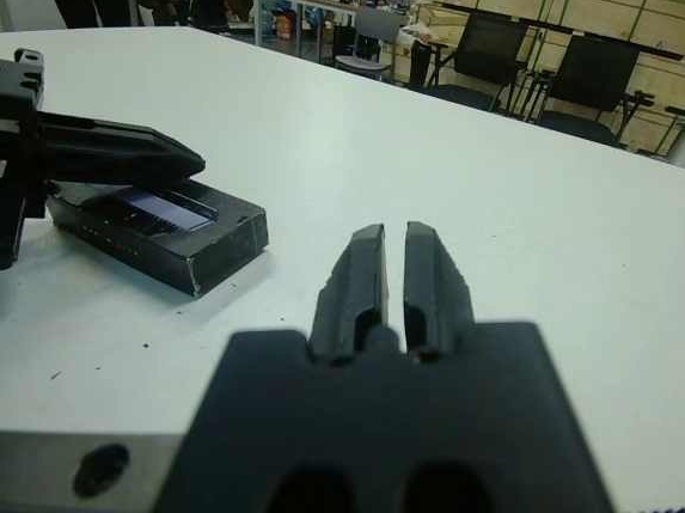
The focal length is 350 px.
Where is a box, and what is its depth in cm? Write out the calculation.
Pixel: (188, 234)
Edge pixels: (56, 183), (250, 261)
Span in pixels = sqrt((250 - 56)**2 + (261 - 183)**2) = 209 px
True span ~ 11.4 cm
Depth = focal length * true span / span in pixels = 350 * 11.4 / 209 = 19.1 cm
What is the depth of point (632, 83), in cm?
217.8
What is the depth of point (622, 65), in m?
2.03
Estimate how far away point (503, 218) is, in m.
0.30
